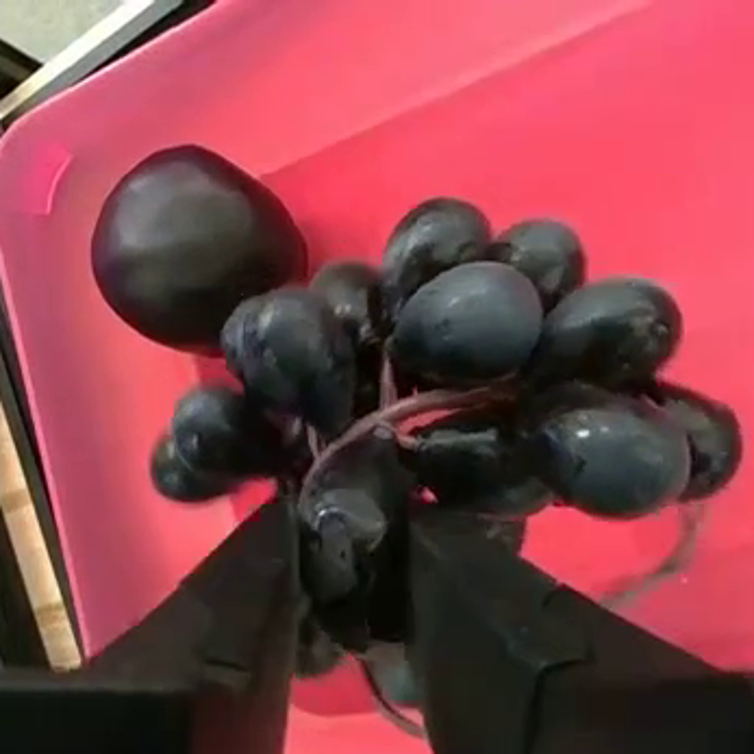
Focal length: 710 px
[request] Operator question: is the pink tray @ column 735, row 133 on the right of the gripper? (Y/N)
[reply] Y.
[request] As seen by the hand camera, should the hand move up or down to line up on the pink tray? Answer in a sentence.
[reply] It has to go up to point at the pink tray.
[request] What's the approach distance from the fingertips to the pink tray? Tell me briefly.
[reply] 82 mm ahead.
